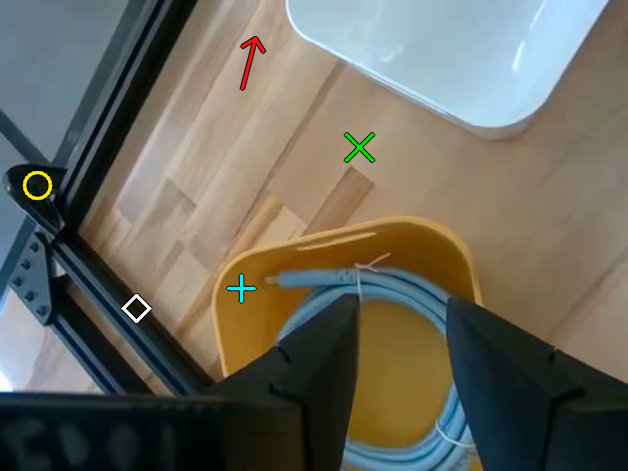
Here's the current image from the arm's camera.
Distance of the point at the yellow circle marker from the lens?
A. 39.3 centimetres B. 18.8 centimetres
A.
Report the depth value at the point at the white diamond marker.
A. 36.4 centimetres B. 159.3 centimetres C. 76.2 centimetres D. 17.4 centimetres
A.
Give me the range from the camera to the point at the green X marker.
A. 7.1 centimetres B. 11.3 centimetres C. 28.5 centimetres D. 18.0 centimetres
C.
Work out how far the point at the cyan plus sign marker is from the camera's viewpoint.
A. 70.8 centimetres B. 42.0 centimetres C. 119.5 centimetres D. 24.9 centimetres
D.
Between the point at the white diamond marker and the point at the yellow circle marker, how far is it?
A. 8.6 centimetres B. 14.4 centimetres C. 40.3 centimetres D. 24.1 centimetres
B.
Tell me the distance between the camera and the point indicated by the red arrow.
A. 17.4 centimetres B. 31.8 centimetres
B.
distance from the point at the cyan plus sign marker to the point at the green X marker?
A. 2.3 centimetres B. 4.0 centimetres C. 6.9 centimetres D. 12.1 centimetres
D.
